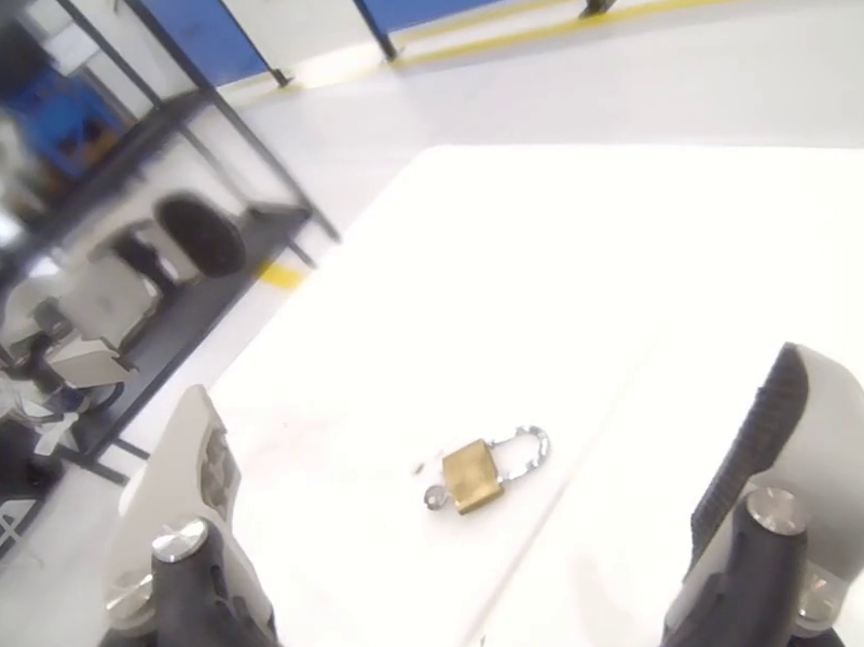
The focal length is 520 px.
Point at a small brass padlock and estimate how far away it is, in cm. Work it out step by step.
Location: (475, 479)
Opposite edges: (425, 501), (547, 436)
Span in pixels = √((547 - 425)² + (501 - 436)²) = 138 px
Physical span ≈ 10.1 cm
Distance = focal length · physical span / span in pixels = 520 · 10.1 / 138 = 38.1 cm
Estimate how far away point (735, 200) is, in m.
0.412
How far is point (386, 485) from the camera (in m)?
0.406
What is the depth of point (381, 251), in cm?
62.4
